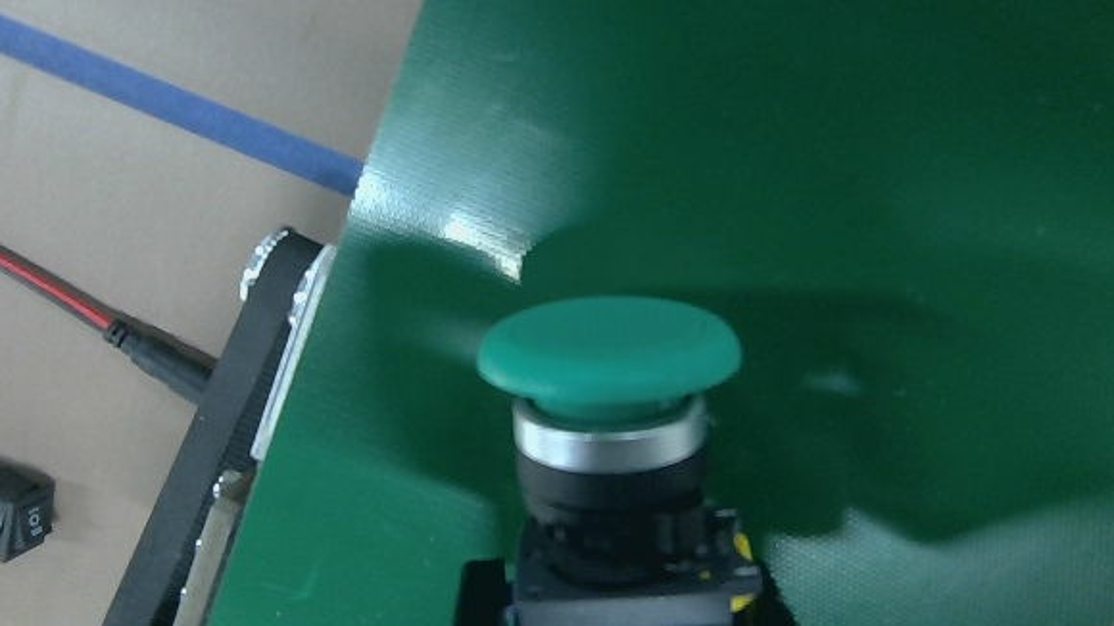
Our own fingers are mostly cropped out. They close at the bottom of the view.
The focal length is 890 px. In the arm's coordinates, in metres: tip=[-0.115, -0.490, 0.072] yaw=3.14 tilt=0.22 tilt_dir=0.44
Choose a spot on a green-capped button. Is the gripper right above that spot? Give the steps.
Green-capped button: pixel (611, 358)
Where the gripper would land: (612, 614)
Gap right in the picture ≈ 0.003 m
Gap up in the picture ≈ 0.054 m
Picture right, in the arm's axes = (cos(yaw), sin(yaw)) = (cos(3.14), sin(3.14)) = (-1.000, 0.002)
Picture up, in the arm's axes = (-sin(yaw), cos(yaw)) = (-0.002, -1.000)
Move = gap right × picture right + gap up × picture up = 0.003 × (-1.000, 0.002) + 0.054 × (-0.002, -1.000) = (-0.003, -0.054) m
Goal = tip + move = (-0.115, -0.490) + (-0.003, -0.054) = (-0.118, -0.544) m
Length of the move = √((-0.003)² + (-0.054)²) = 0.054 m
Lined up (within 0.02 m)? 0.054 ≥ 0.02, so no
